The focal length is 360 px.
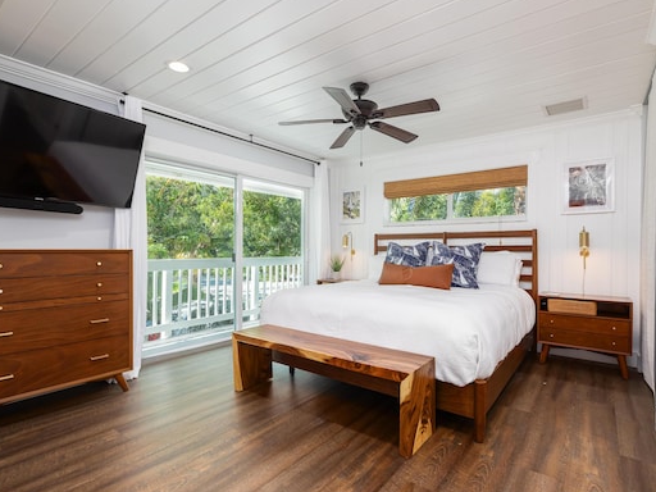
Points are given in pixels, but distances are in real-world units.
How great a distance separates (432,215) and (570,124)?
5.79 feet

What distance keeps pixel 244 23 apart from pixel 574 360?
404cm

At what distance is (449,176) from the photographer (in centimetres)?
434

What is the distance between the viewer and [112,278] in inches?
112

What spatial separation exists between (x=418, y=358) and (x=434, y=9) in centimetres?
198

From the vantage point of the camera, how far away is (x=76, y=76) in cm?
298

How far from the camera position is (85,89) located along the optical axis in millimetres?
3103

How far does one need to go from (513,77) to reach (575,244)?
187 cm

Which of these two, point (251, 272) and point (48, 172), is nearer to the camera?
point (48, 172)

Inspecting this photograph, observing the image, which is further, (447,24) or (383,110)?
(383,110)

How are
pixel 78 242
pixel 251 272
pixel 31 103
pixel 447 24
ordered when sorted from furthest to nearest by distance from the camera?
1. pixel 251 272
2. pixel 78 242
3. pixel 31 103
4. pixel 447 24

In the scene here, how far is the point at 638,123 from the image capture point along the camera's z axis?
3.16 metres

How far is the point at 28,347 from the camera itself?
2.45m

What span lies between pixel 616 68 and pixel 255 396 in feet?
11.8

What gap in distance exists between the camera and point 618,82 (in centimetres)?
268

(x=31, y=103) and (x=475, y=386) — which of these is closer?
(x=475, y=386)

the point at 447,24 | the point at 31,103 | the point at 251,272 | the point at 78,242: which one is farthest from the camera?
the point at 251,272

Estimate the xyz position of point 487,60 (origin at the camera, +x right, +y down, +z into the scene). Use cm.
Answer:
(113, -130, 245)

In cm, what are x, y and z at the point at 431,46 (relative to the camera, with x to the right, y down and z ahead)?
(69, -131, 231)

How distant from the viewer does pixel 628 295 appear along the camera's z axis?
3.22 metres

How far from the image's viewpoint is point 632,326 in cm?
289

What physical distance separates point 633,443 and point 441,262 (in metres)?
2.08

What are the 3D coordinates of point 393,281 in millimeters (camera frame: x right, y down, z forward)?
(680, 358, 3592)
